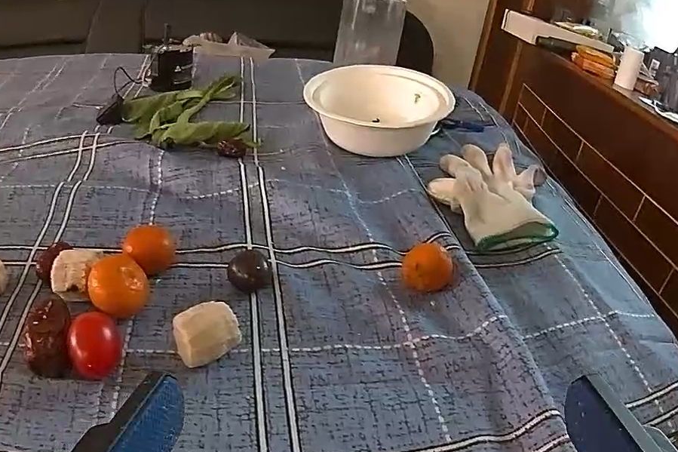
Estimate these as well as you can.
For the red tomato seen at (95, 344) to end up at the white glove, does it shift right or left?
right
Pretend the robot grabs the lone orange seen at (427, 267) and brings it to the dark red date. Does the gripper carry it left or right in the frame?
left
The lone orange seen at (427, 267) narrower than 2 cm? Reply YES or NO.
NO
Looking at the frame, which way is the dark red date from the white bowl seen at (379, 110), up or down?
down
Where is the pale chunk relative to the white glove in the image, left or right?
left
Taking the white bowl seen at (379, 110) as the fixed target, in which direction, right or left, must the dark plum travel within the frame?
right
